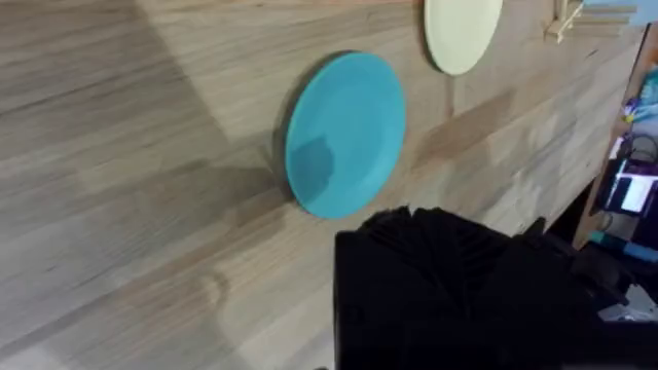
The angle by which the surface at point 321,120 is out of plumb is 86°.
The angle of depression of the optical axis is 42°.
